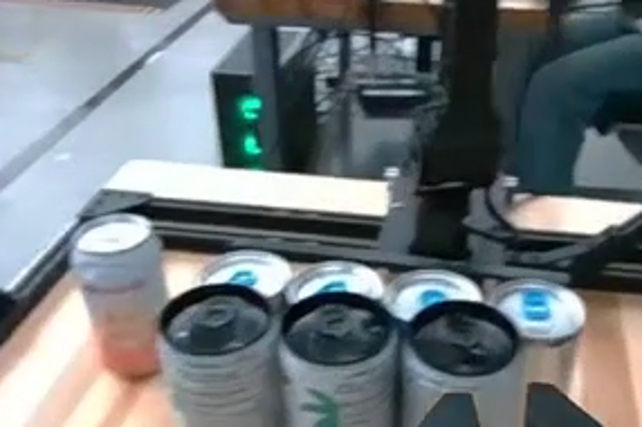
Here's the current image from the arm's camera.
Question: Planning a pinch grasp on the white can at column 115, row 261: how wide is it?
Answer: 0.059 m

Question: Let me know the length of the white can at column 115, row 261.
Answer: 0.129 m

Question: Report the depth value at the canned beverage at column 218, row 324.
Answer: 0.346 m

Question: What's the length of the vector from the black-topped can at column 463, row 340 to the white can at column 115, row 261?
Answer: 0.311 m

